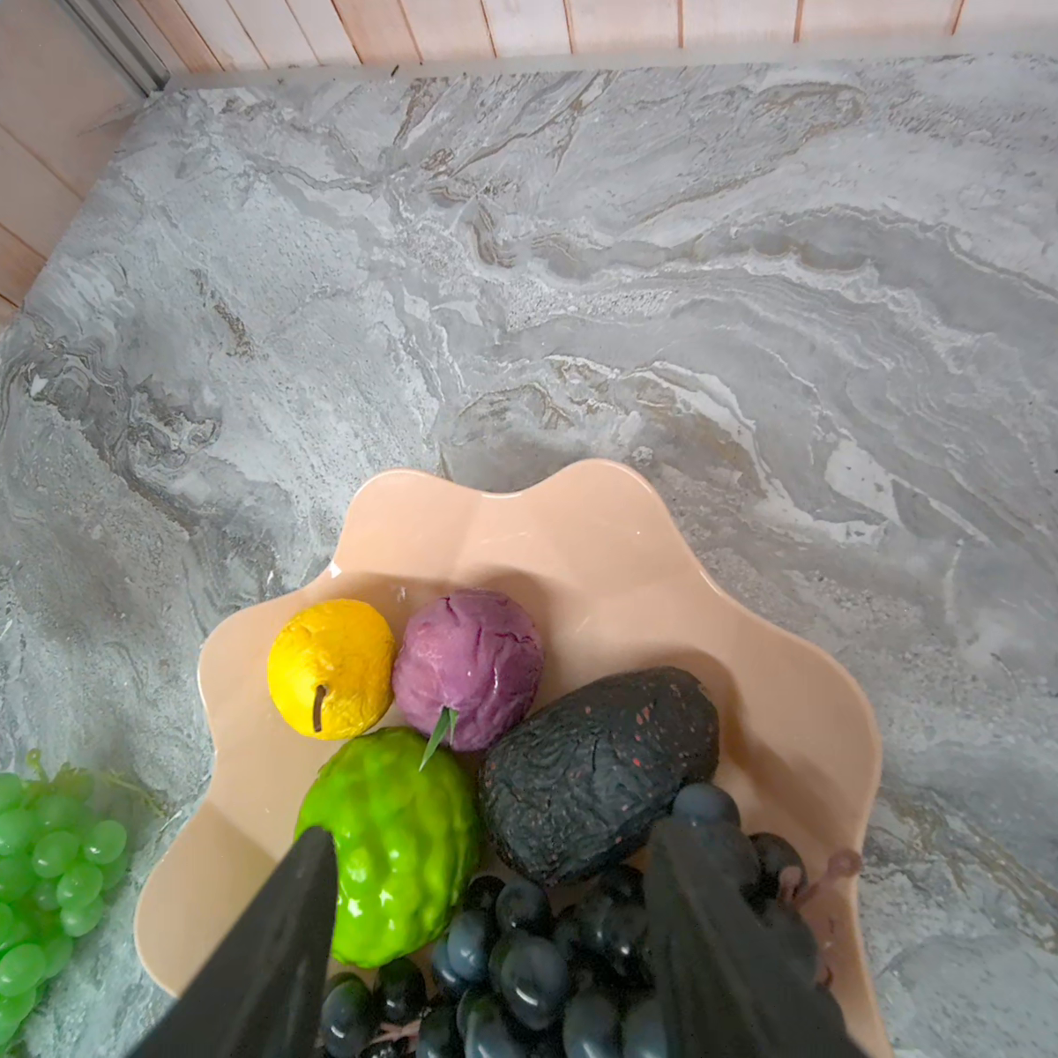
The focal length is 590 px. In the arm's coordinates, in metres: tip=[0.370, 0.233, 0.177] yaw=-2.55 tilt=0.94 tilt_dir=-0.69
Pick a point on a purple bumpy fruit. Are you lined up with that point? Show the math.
Purple bumpy fruit: pixel (468, 668)
Spot straight below the gripper: (600, 825)
Gap right in the image: about -0.041 m
Gap up in the image: about 0.045 m
Image right, in the arm's axes = (cos(yaw), sin(yaw)) = (cos(-2.55), sin(-2.55)) = (-0.830, -0.558)
Image up, in the arm's axes = (-sin(yaw), cos(yaw)) = (0.558, -0.830)
Move = gap right * image right + gap up * image up = -0.041 * (-0.830, -0.558) + 0.045 * (0.558, -0.830) = (0.059, -0.014) m
Target = tip + move = (0.370, 0.233) + (0.059, -0.014) = (0.429, 0.219) m
Length of the move = sqrt(0.059^2 + (-0.014)^2) = 0.061 m
Lined up (within 0.02 m)? 0.061 >= 0.02, so no
